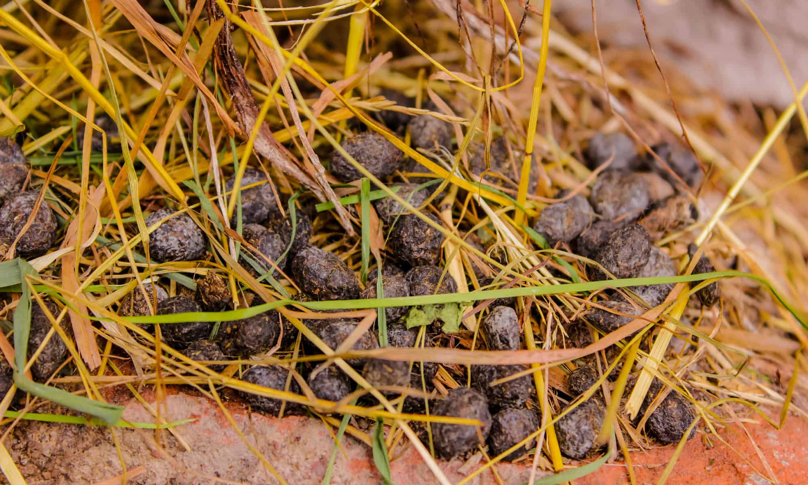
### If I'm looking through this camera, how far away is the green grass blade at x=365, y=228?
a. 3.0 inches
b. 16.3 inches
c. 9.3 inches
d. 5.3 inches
d

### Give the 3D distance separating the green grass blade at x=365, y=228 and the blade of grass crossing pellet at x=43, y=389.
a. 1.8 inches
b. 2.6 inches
b

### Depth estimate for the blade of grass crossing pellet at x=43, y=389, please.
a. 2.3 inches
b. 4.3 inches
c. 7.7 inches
b

